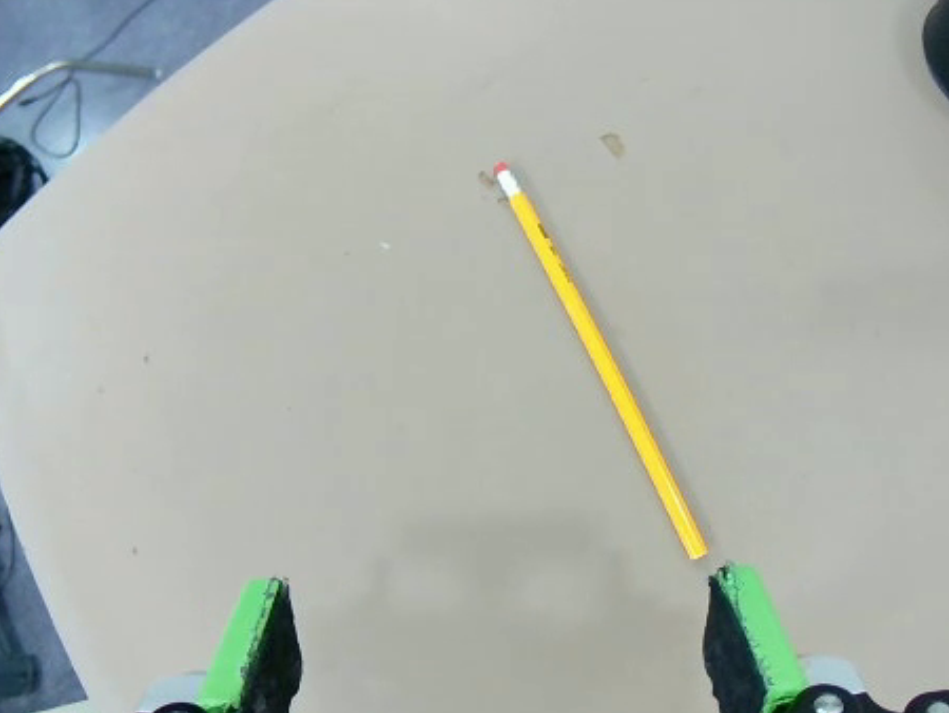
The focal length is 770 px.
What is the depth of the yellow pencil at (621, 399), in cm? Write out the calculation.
Actual span ≈ 18.5 cm
Endpoints: (502, 162), (701, 556)
Apparent span = √((701 − 502)² + (556 − 162)²) = 441 px
Distance = focal length × actual span / apparent span = 770 × 18.5 / 441 = 32.3 cm
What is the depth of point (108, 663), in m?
0.347
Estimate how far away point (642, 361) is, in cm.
30.7
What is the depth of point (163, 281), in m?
0.367
